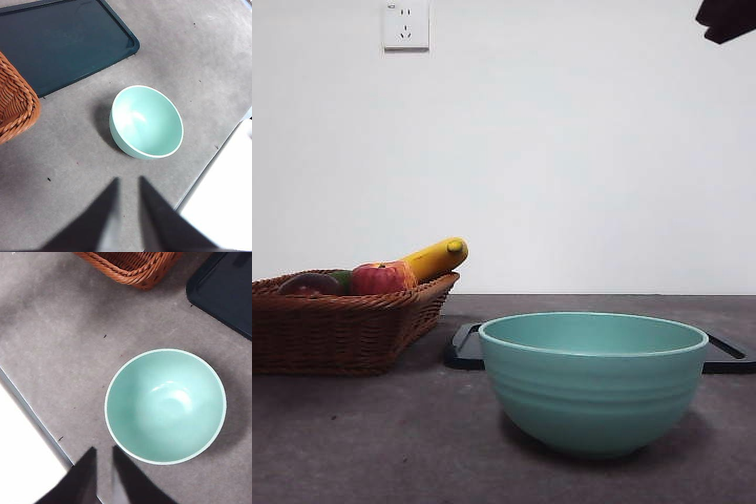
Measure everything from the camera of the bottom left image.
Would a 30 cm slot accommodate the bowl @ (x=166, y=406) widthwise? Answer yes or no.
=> Yes.
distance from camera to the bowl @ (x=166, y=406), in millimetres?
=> Somewhere near 317 mm.
